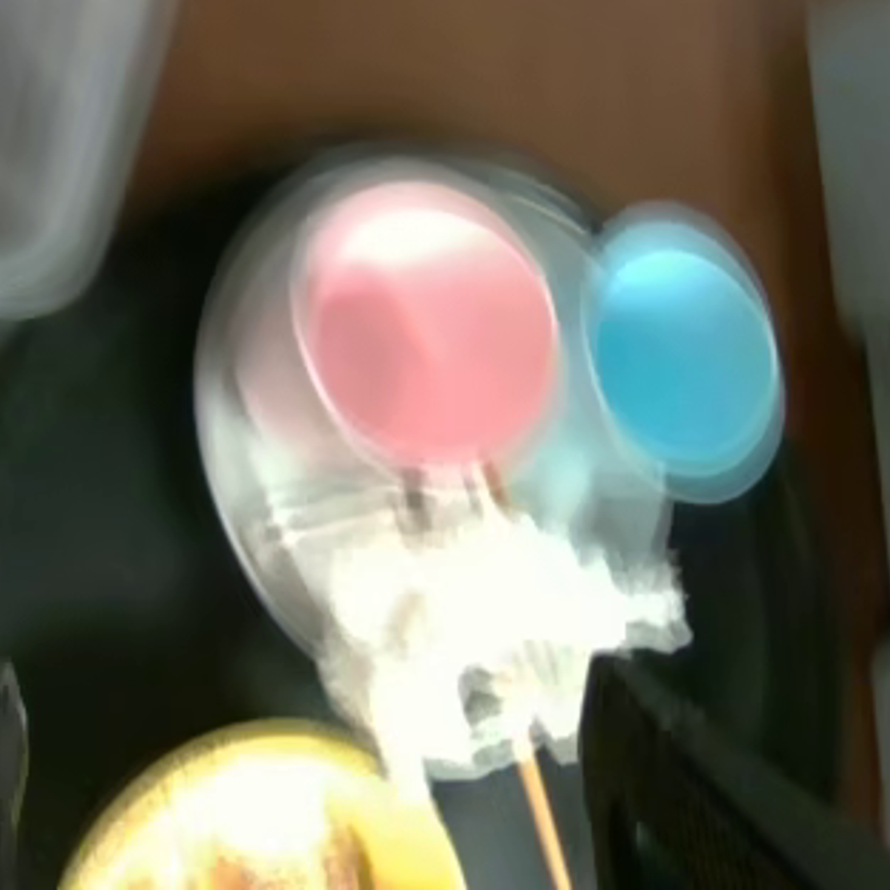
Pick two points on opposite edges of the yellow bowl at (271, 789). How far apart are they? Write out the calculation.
Physical span: about 10.3 cm
Edge pixels: (112, 806), (430, 806)
Span in the image = 430 - 112 = 318 px
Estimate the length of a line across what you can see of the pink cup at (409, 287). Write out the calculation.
Physical span: about 8.5 cm
Edge pixels: (381, 462), (428, 179)
Span in the image = sqrt((428 - 381)^2 + (462 - 179)^2) = 287 px
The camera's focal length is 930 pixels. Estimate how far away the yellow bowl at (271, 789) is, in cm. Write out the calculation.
Distance = focal length * physical span / span in the image = 930 * 10.3 / 318 = 30.1 cm
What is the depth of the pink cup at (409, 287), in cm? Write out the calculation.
Distance = focal length * physical span / span in the image = 930 * 8.5 / 287 = 27.5 cm
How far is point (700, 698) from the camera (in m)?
0.371
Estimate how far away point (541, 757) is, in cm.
33.7
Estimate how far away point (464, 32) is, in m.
0.399
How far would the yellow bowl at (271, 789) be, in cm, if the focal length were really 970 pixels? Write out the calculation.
Distance = focal length * physical span / span in the image = 970 * 10.3 / 318 = 31.4 cm
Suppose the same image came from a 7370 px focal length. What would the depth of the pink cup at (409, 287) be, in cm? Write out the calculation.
Distance = focal length * physical span / span in the image = 7370 * 8.5 / 287 = 218.3 cm
